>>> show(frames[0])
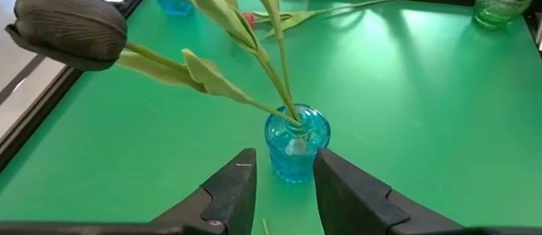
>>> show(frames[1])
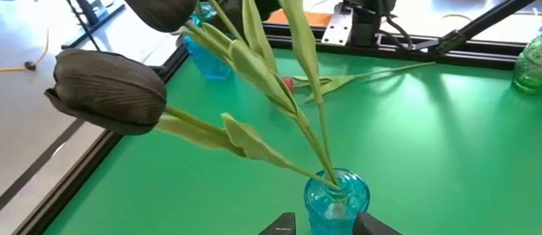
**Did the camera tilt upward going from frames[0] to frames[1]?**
yes

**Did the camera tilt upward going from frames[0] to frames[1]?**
yes

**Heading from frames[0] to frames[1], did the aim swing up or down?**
up

